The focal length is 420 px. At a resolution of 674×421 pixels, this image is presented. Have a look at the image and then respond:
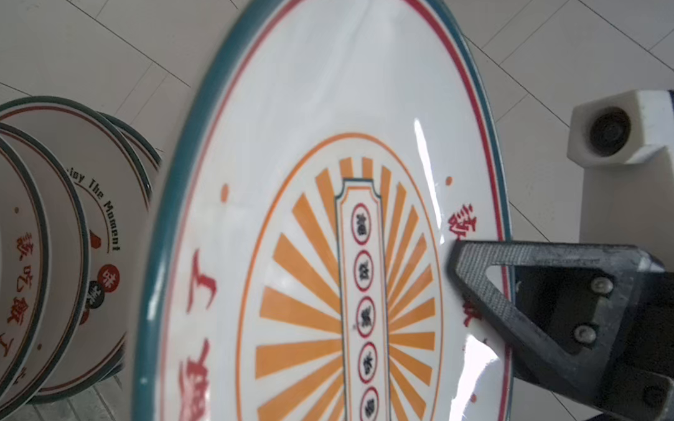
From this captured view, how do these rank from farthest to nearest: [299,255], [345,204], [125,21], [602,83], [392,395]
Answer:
1. [602,83]
2. [125,21]
3. [392,395]
4. [345,204]
5. [299,255]

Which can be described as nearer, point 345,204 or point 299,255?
point 299,255

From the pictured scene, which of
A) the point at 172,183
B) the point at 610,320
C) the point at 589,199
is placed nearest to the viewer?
the point at 172,183

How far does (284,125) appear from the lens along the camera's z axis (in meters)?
0.099

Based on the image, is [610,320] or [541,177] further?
[541,177]

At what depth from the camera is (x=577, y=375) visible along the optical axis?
203 millimetres

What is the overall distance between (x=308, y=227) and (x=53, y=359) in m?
0.187

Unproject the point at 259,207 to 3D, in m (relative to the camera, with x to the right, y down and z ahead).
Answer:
(-0.018, 0.000, 0.092)

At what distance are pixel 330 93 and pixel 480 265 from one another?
0.378 feet

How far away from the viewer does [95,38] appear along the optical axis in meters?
0.489

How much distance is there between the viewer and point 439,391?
7.42 inches

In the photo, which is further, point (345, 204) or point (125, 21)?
point (125, 21)

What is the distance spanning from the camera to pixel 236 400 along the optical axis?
0.271ft

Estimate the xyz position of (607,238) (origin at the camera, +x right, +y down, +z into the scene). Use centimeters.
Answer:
(13.0, 1.5, 24.9)

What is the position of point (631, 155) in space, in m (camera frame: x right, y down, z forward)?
(0.131, -0.022, 0.235)

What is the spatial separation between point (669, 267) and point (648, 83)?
0.556 m

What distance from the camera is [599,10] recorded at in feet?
2.333

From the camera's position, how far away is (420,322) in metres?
0.176

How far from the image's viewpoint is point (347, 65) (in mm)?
126

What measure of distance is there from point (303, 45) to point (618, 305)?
180 millimetres

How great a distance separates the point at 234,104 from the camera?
2.99 inches

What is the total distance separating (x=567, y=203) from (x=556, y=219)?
25mm

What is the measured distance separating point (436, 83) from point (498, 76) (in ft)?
2.019
